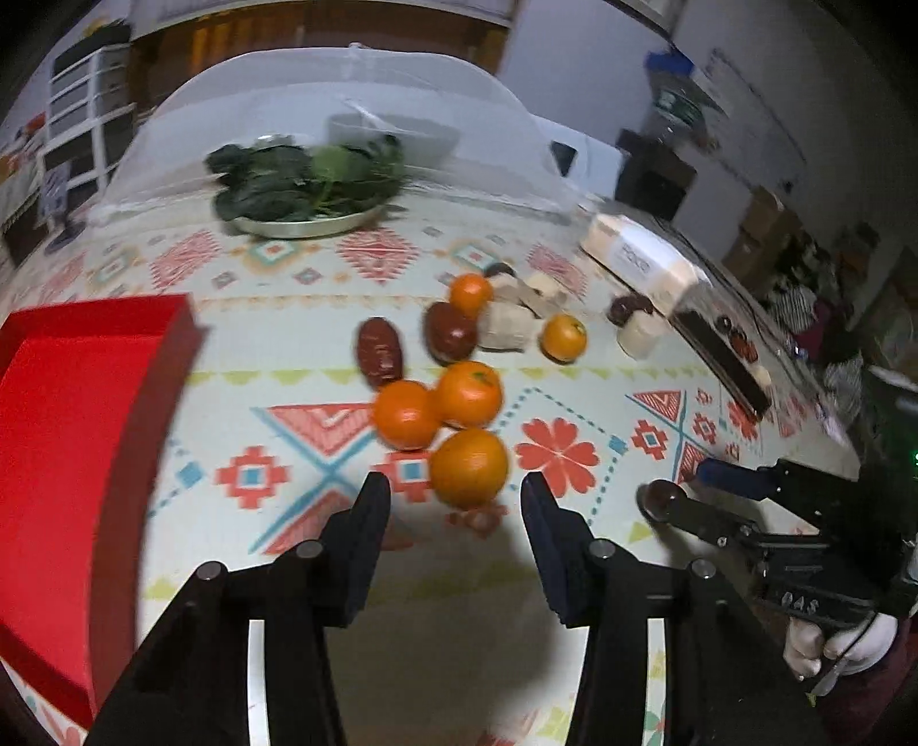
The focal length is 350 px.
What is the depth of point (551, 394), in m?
0.224
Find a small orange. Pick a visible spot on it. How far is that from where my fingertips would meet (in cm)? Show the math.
Where the fingertips would meet: pixel (455, 480), depth ≈ 13.1 cm
Small orange: pixel (470, 467), depth ≈ 14.2 cm
Forward = object depth - fingertip depth = 14.2 - 13.1 = 1.1 cm
Right of the fingertips ≈ 0.6 cm
Down from the fingertips ≈ -0.3 cm
Straight-line distance = sqrt(forward^2 + right^2 + down^2) = sqrt(1.1^2 + 0.6^2 + (-0.3)^2) = 1.3 cm
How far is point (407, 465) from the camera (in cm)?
16.8
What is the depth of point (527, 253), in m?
0.345
